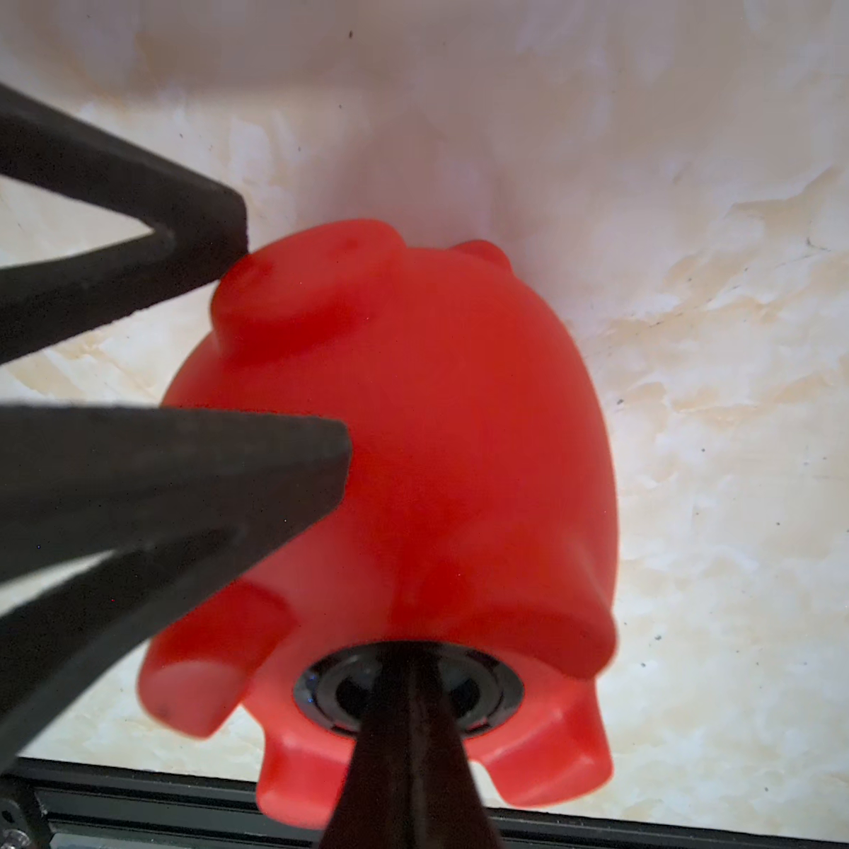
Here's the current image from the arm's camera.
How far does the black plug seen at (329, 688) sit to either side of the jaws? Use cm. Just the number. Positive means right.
-1.5

